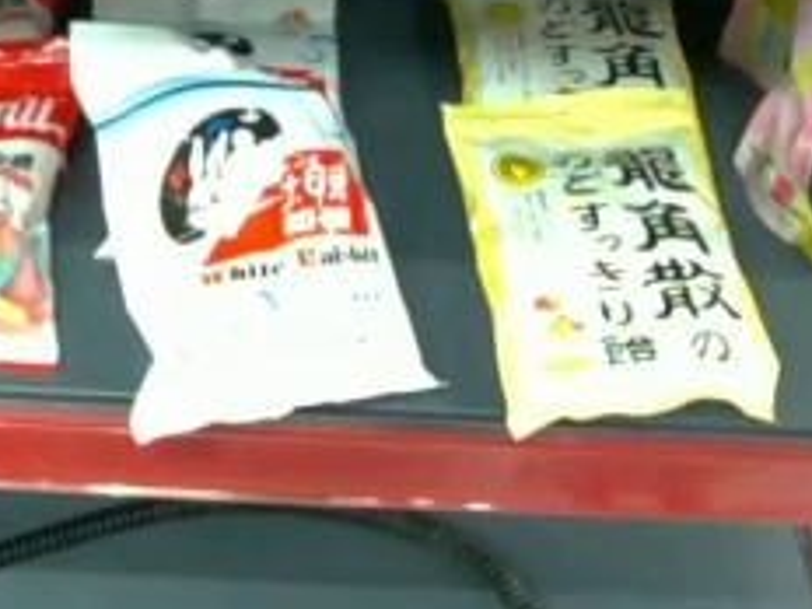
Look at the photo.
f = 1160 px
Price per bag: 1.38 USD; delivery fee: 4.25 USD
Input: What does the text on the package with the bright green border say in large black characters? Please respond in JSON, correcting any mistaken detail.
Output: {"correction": "The package border is yellow, not bright green.", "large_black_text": "龍角散の"}
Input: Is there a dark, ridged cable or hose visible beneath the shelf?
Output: Yes, a dark, ridged cable or hose curves beneath the shelf.
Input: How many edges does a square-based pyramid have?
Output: A square-based pyramid has eight edges.
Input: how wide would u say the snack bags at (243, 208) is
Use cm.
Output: 11.0 centimeters
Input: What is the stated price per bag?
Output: 1.38 USD
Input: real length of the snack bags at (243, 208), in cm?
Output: 16.2 centimeters
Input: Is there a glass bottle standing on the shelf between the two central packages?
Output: No, there is no glass bottle between the two central packages.
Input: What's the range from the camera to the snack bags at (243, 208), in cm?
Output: 48.4 centimeters
